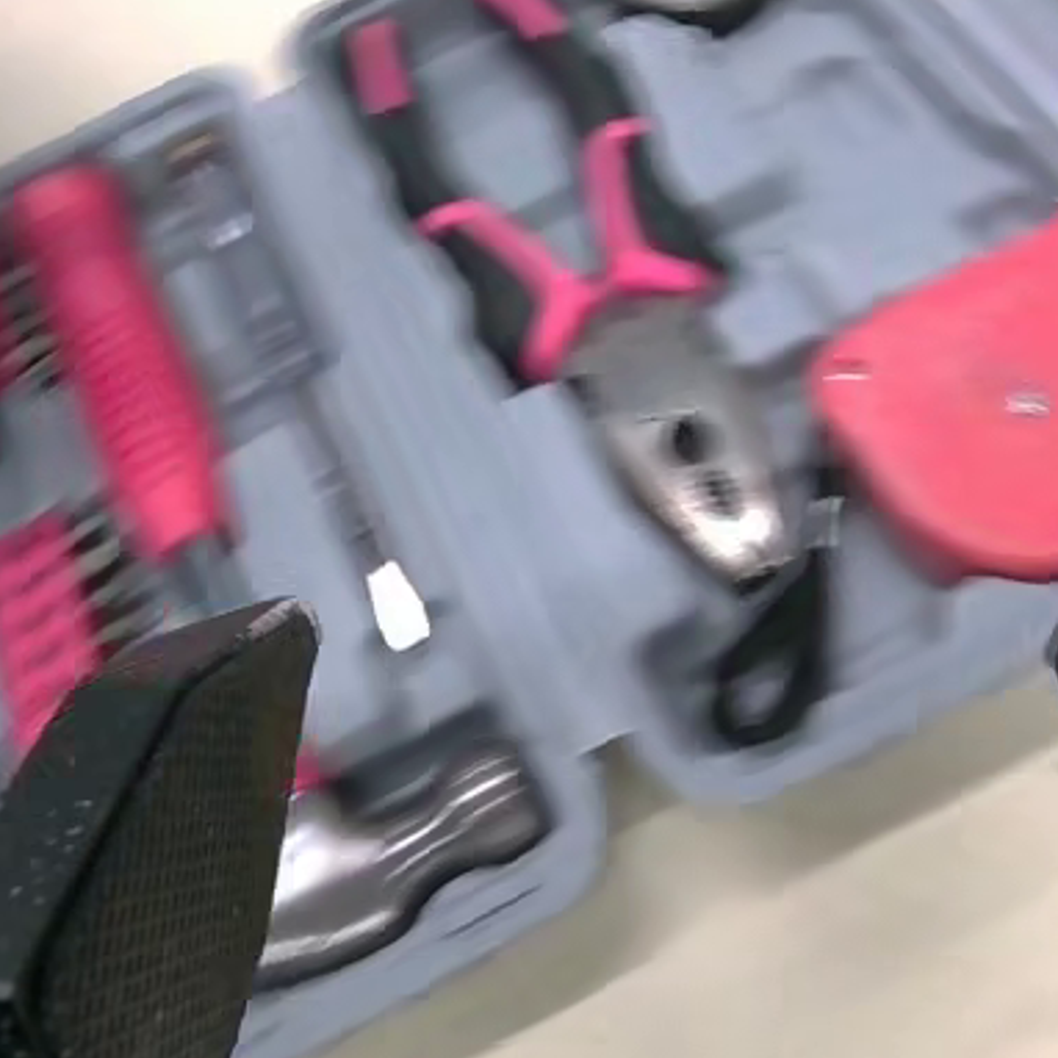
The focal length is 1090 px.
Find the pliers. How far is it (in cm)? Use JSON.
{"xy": [621, 333], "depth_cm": 19.4}
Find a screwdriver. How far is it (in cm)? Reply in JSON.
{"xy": [203, 170], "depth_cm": 23.8}
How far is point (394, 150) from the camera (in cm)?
22.5
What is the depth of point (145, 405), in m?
0.20
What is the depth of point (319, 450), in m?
0.20
